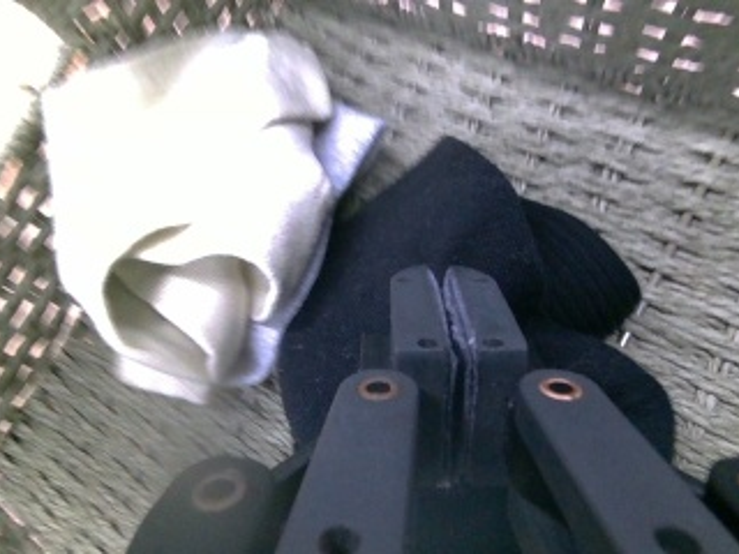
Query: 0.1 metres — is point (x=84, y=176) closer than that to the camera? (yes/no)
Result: No
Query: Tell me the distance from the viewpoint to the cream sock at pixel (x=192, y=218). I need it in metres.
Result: 0.15 metres
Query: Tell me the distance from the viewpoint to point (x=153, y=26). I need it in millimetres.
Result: 177 millimetres
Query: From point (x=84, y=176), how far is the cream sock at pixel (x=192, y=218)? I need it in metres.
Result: 0.04 metres
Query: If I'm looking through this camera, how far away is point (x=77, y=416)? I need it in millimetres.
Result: 201 millimetres
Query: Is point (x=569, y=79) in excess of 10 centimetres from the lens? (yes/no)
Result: Yes
